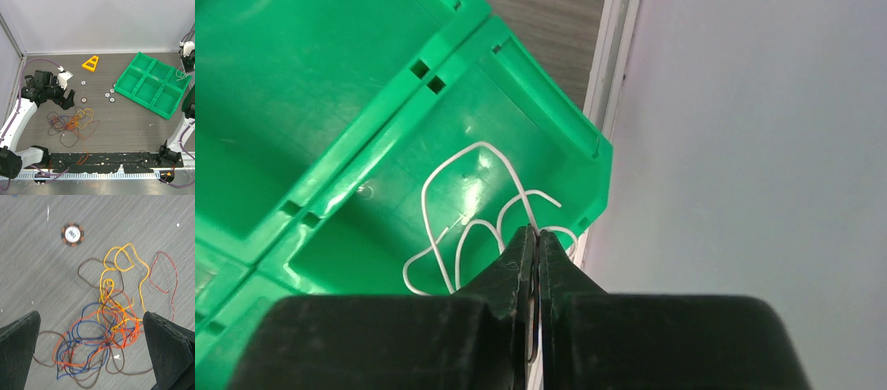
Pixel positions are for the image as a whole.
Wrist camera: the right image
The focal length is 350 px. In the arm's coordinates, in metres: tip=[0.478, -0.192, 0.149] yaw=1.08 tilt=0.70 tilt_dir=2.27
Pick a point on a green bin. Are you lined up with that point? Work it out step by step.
Green bin: pixel (546, 90)
Where the gripper would land if it went straight down: (489, 180)
Offset right in the picture ≈ 0.034 m
Offset up in the picture ≈ 0.064 m
Picture right, in the arm's axes = (cos(yaw), sin(yaw)) = (cos(1.08), sin(1.08)) = (0.471, 0.882)
Picture up, in the arm's axes = (-sin(yaw), cos(yaw)) = (-0.882, 0.471)
Move = offset right × picture right + offset up × picture up = 0.034 × (0.471, 0.882) + 0.064 × (-0.882, 0.471) = (-0.040, 0.060) m
Goal = tip + move = (0.478, -0.192) + (-0.040, 0.060) = (0.438, -0.132) m
Distance to move = √((-0.040)² + 0.060²) = 0.072 m
Lined up (within 0.02 m)? 0.072 ≥ 0.02, so no
